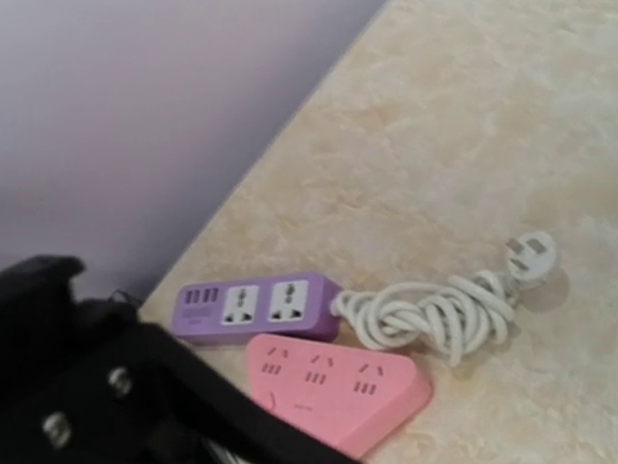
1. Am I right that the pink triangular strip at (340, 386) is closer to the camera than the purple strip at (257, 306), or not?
Yes.
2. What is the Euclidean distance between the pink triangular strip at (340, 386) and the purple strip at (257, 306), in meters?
Looks like 0.114 m.
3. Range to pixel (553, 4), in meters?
Somewhere near 0.538 m.
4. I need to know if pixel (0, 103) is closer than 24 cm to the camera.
No.
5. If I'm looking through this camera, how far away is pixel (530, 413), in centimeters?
About 40.2 cm from the camera.
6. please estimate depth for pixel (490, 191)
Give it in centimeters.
49.3 cm or so.
